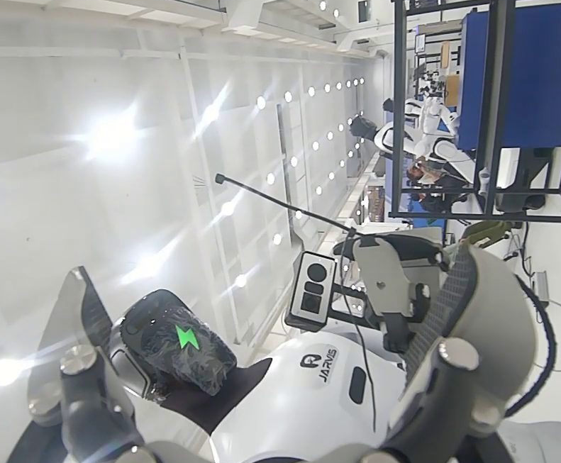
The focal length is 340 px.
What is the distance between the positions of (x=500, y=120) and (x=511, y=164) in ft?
4.349

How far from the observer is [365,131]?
3492 millimetres

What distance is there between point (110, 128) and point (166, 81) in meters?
1.377

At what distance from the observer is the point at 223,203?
6.804 m

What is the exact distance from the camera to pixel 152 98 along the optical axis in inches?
218.40

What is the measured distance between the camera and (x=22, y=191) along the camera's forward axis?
4.100m

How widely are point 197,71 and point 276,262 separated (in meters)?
4.389

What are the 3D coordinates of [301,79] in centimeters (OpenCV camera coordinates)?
(60.5, -361.1, 824.9)

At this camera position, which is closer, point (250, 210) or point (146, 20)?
point (146, 20)

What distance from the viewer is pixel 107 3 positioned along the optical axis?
14.324 ft

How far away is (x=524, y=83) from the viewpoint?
1521mm

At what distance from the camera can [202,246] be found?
6.467m

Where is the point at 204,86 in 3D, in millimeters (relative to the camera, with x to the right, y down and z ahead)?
(-1306, -2688, 6260)

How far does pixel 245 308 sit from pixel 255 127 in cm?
395.7

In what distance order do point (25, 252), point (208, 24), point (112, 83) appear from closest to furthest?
point (25, 252), point (112, 83), point (208, 24)

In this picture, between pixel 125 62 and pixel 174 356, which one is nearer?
pixel 174 356

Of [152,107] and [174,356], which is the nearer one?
[174,356]

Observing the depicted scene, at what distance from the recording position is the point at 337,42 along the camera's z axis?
336.57 inches

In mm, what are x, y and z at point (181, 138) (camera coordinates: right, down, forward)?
(-1661, -1651, 5971)

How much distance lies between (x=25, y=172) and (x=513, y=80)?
5.014 metres

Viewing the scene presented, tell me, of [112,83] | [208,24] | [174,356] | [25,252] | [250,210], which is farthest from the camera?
[250,210]

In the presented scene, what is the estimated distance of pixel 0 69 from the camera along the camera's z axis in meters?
3.797

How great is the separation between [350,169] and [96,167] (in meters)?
6.434
